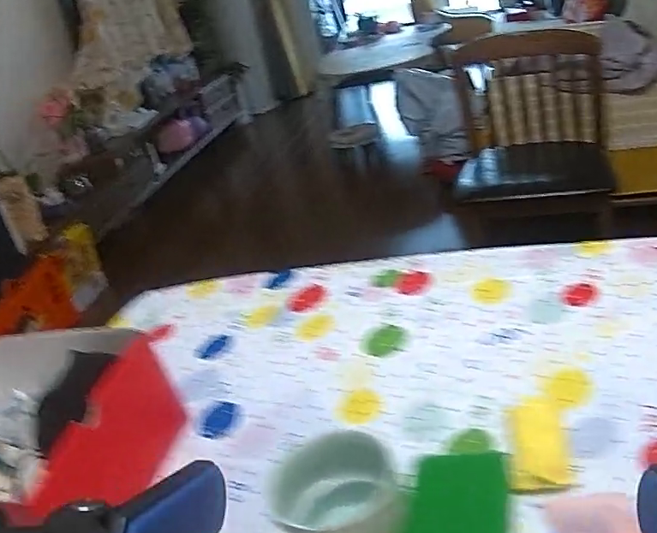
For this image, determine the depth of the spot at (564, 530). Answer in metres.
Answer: 0.31
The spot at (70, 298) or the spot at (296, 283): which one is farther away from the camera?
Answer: spot at (70, 298)
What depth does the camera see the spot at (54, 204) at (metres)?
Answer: 2.92
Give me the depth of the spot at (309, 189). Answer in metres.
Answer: 3.21
